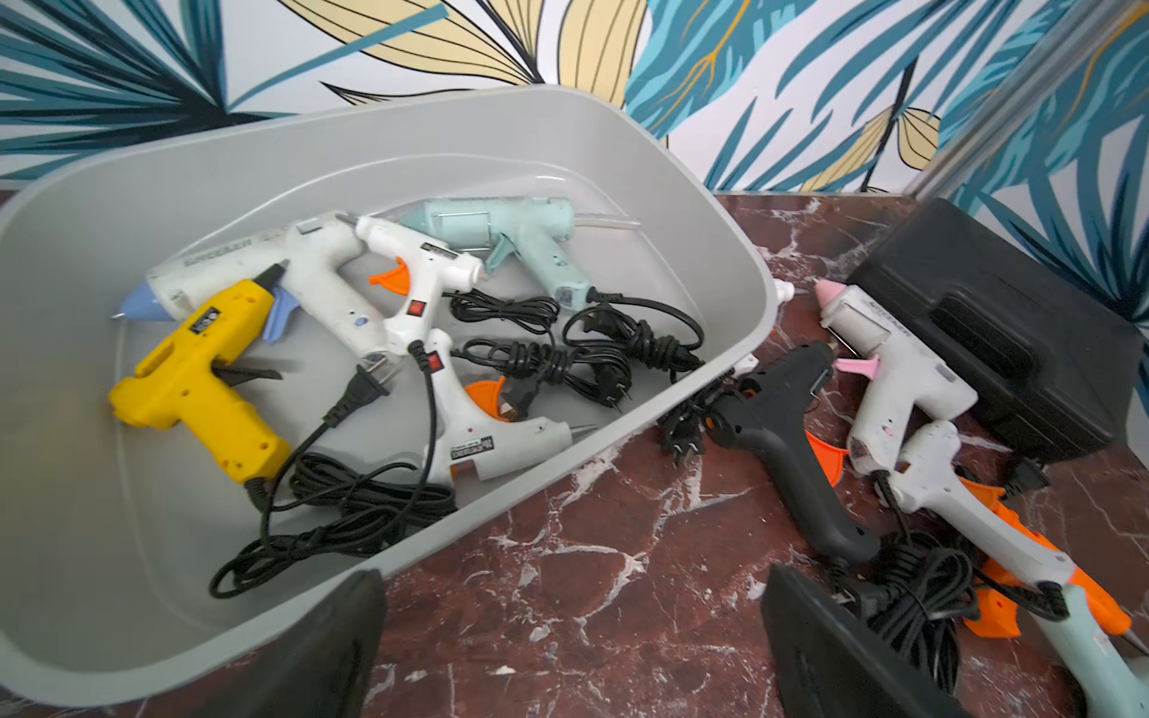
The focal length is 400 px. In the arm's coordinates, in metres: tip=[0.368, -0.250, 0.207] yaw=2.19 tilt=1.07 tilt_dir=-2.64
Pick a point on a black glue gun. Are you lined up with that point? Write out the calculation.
Black glue gun: pixel (790, 429)
Where the gripper would land if lowered vertically: (512, 621)
Gap right in the image ~ 0.204 m
Gap up in the image ~ 0.119 m
Image right, in the arm's axes = (cos(yaw), sin(yaw)) = (cos(2.19), sin(2.19)) = (-0.580, 0.814)
Image up, in the arm's axes = (-sin(yaw), cos(yaw)) = (-0.814, -0.580)
Move = gap right * image right + gap up * image up = 0.204 * (-0.580, 0.814) + 0.119 * (-0.814, -0.580) = (-0.215, 0.097) m
New position = tip + move = (0.368, -0.250) + (-0.215, 0.097) = (0.153, -0.153) m
Length of the move = sqrt((-0.215)**2 + 0.097**2) = 0.236 m
Lined up (within 0.02 m)? 0.236 >= 0.02, so no
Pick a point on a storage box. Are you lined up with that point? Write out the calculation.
Storage box: pixel (435, 137)
Where the gripper would land if lowered vertically: (512, 621)
Gap right in the image ~ -0.105 m
Gap up in the image ~ 0.361 m
Image right, in the arm's axes = (cos(yaw), sin(yaw)) = (cos(2.19), sin(2.19)) = (-0.580, 0.814)
Image up, in the arm's axes = (-sin(yaw), cos(yaw)) = (-0.814, -0.580)
Move = gap right * image right + gap up * image up = -0.105 * (-0.580, 0.814) + 0.361 * (-0.814, -0.580) = (-0.233, -0.295) m
New position = tip + move = (0.368, -0.250) + (-0.233, -0.295) = (0.135, -0.545) m
Length of the move = sqrt((-0.233)**2 + (-0.295)**2) = 0.376 m
Lined up (within 0.02 m)? 0.376 >= 0.02, so no
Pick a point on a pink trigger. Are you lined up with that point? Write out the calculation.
Pink trigger: pixel (860, 367)
Where the gripper would land if lowered vertically: (512, 621)
Gap right in the image ~ 0.305 m
Gap up in the image ~ 0.189 m
Image right, in the arm's axes = (cos(yaw), sin(yaw)) = (cos(2.19), sin(2.19)) = (-0.580, 0.814)
Image up, in the arm's axes = (-sin(yaw), cos(yaw)) = (-0.814, -0.580)
Move = gap right * image right + gap up * image up = 0.305 * (-0.580, 0.814) + 0.189 * (-0.814, -0.580) = (-0.331, 0.139) m
New position = tip + move = (0.368, -0.250) + (-0.331, 0.139) = (0.037, -0.111) m
Length of the move = sqrt((-0.331)**2 + 0.139**2) = 0.359 m
Lined up (within 0.02 m)? 0.359 >= 0.02, so no
